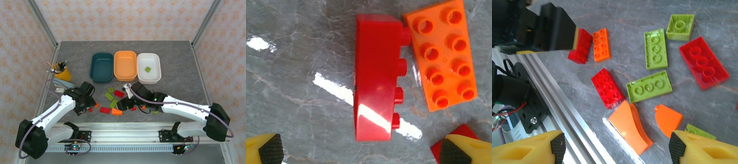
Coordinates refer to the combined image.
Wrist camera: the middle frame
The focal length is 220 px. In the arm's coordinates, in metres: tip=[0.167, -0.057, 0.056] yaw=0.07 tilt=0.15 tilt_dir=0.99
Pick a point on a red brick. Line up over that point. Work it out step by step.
Red brick: pixel (375, 77)
Where the gripper would land: (357, 120)
Error right in the picture ≈ 0.009 m
Error up in the picture ≈ 0.023 m
Picture right, in the arm's axes = (cos(yaw), sin(yaw)) = (cos(0.07), sin(0.07)) = (0.998, 0.070)
Picture up, in the arm's axes = (-sin(yaw), cos(yaw)) = (-0.070, 0.998)
Move = error right * picture right + error up * picture up = 0.009 * (0.998, 0.070) + 0.023 * (-0.070, 0.998) = (0.007, 0.024) m
Goal = tip + move = (0.167, -0.057) + (0.007, 0.024) = (0.174, -0.033) m
Distance to move = sqrt(0.007^2 + 0.024^2) = 0.025 m
Lined up to begin with (within 0.02 m)? 0.025 >= 0.02, so no
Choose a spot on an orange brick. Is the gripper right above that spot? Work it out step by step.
Orange brick: pixel (442, 61)
Where the gripper would land: (357, 120)
Error right in the picture ≈ 0.052 m
Error up in the picture ≈ 0.022 m
Picture right, in the arm's axes = (cos(yaw), sin(yaw)) = (cos(0.07), sin(0.07)) = (0.998, 0.070)
Picture up, in the arm's axes = (-sin(yaw), cos(yaw)) = (-0.070, 0.998)
Move = error right * picture right + error up * picture up = 0.052 * (0.998, 0.070) + 0.022 * (-0.070, 0.998) = (0.050, 0.026) m
Goal = tip + move = (0.167, -0.057) + (0.050, 0.026) = (0.217, -0.031) m
Distance to move = sqrt(0.050^2 + 0.026^2) = 0.056 m
Lined up (within 0.02 m)? 0.056 >= 0.02, so no
